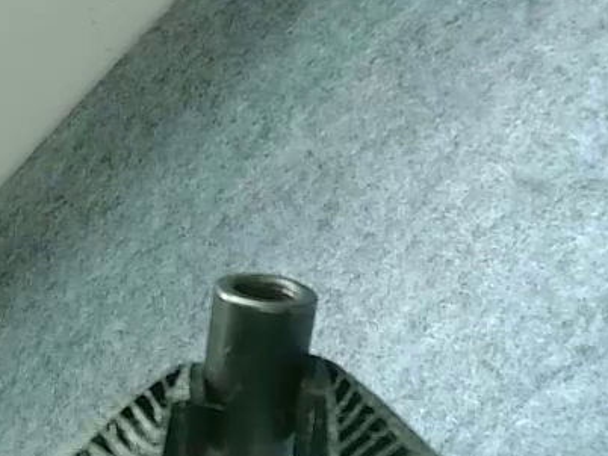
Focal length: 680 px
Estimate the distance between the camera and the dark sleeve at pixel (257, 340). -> around 4.4 inches
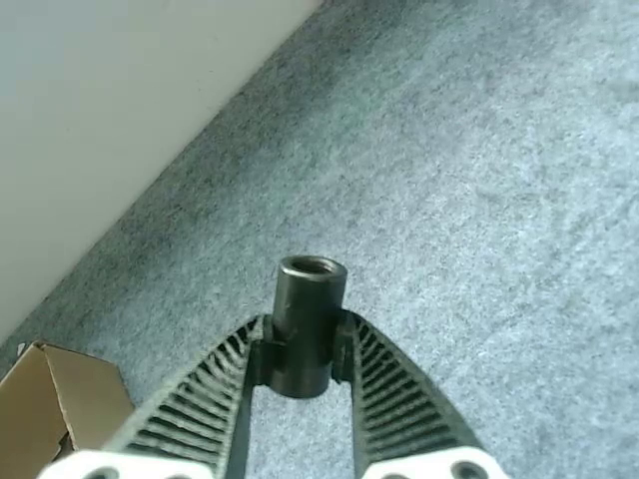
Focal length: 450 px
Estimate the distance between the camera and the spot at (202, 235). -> around 12.8 inches
